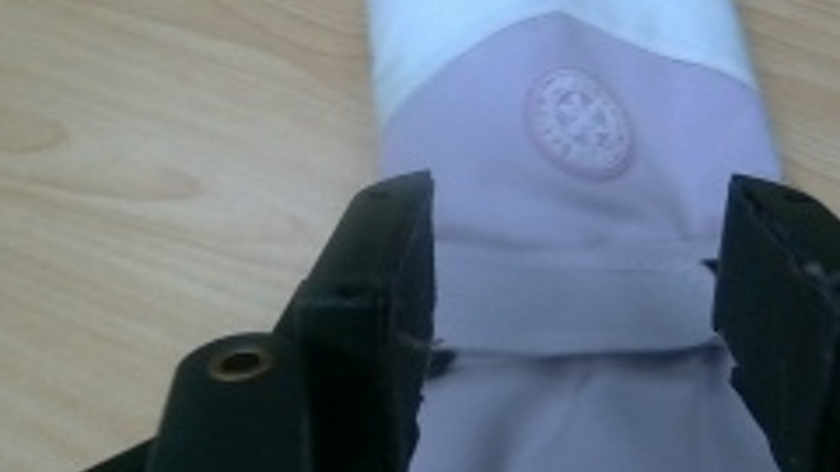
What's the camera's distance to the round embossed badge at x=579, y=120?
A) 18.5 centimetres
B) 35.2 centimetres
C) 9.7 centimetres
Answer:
A)
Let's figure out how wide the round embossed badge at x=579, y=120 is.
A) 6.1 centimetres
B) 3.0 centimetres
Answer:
B)
